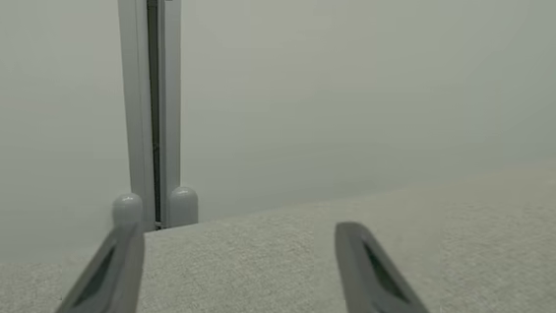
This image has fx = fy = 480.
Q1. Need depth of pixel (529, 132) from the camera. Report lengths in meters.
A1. 0.932 m.

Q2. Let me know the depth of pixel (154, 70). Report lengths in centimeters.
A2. 58.9 cm.

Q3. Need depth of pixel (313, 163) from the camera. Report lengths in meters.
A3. 0.729 m.

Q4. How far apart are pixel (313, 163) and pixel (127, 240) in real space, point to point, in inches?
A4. 25.2 in.

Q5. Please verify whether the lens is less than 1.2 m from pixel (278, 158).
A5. Yes.

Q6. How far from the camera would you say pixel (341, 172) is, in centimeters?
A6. 76.1 cm.

